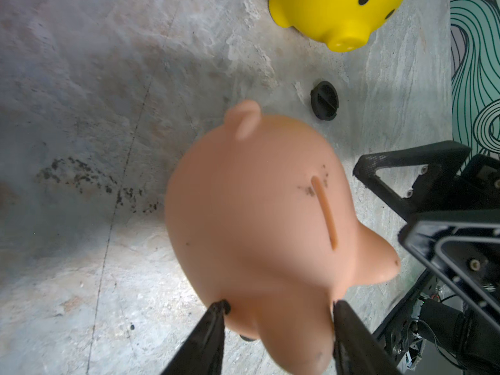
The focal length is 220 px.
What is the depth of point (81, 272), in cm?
12.4
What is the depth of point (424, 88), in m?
0.394
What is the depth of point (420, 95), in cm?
38.3
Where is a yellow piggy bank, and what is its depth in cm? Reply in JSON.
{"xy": [337, 17], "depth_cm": 16.0}
